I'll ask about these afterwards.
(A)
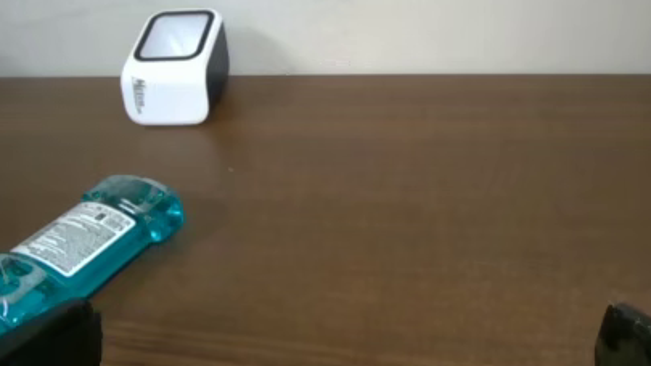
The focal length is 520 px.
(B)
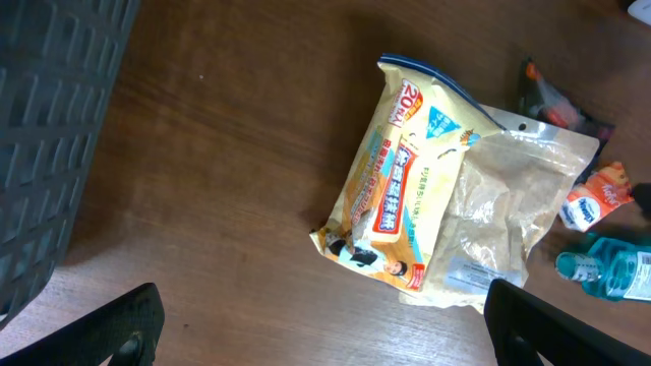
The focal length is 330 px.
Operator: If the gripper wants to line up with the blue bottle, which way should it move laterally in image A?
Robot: Left.
